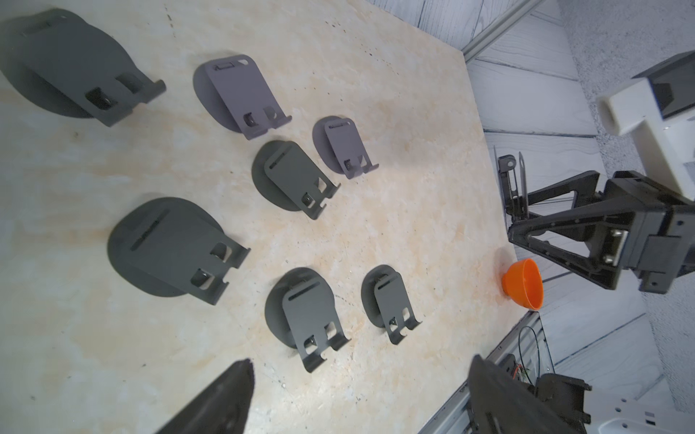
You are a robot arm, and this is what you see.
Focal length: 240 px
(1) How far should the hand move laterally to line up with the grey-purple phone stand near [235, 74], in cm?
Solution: 13.1cm to the left
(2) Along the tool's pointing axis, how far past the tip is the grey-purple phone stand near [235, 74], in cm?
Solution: around 24.5cm
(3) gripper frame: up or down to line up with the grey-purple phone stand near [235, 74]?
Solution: up
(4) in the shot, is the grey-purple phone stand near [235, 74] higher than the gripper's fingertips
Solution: yes
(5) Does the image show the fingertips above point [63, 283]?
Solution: no
